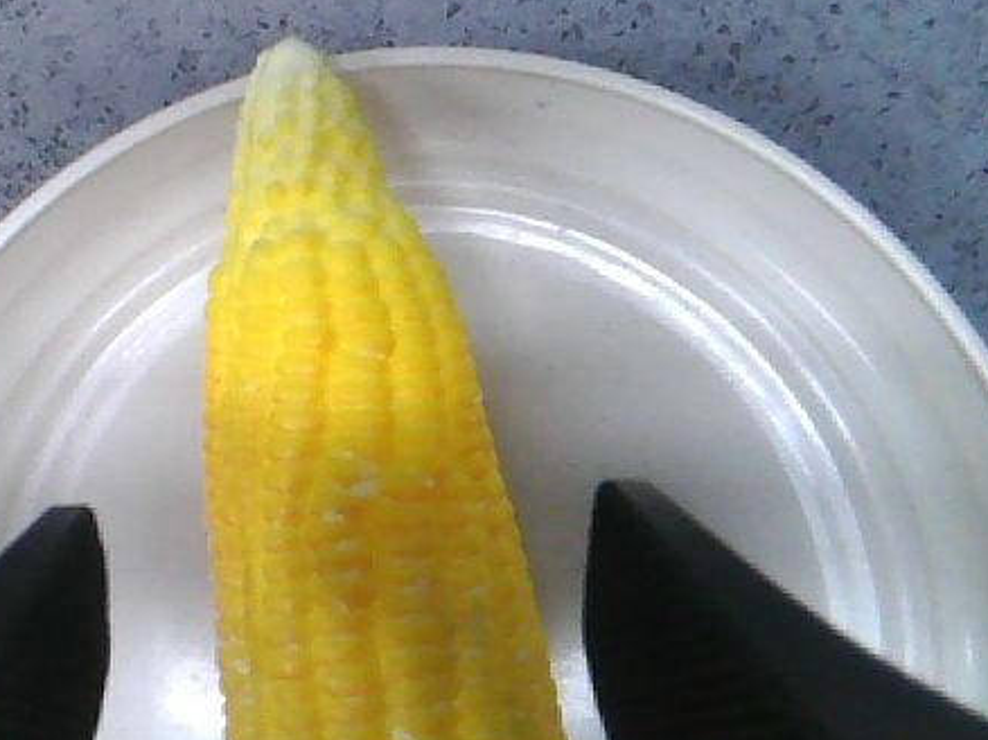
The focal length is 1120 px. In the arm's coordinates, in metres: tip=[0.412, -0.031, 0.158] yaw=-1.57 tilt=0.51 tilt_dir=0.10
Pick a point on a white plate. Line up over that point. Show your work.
White plate: at (700, 323)
Where the gripper would land: (351, 542)
Error right in the picture ≈ 0.059 m
Error up in the picture ≈ 0.034 m
Picture right, in the arm's axes = (cos(yaw), sin(yaw)) = (cos(-1.57), sin(-1.57)) = (0.001, -1.000)
Picture up, in the arm's axes = (-sin(yaw), cos(yaw)) = (1.000, 0.001)
Move = error right * picture right + error up * picture up = 0.059 * (0.001, -1.000) + 0.034 * (1.000, 0.001) = (0.034, -0.059) m
Target = tip + move = (0.412, -0.031) + (0.034, -0.059) = (0.446, -0.090) m
Length of the move = sqrt(0.034^2 + (-0.059)^2) = 0.068 m
Lined up before the move (within 0.02 m)? 0.068 >= 0.02, so no
